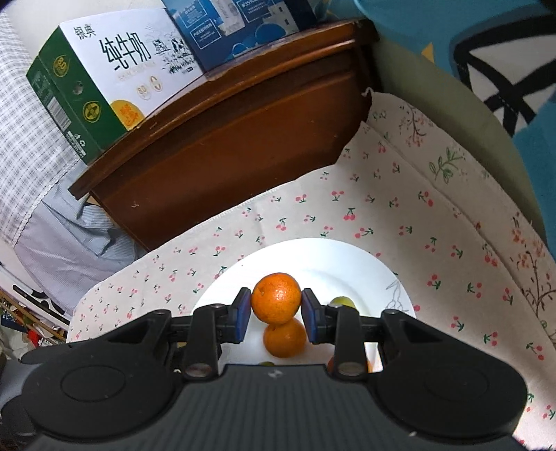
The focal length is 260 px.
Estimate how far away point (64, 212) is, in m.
0.46
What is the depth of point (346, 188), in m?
0.28
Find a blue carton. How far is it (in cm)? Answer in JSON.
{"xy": [219, 30], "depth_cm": 37.5}
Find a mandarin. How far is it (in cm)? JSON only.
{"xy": [277, 295], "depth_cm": 13.4}
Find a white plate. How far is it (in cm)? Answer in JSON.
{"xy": [333, 268], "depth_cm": 21.3}
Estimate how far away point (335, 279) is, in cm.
20.8
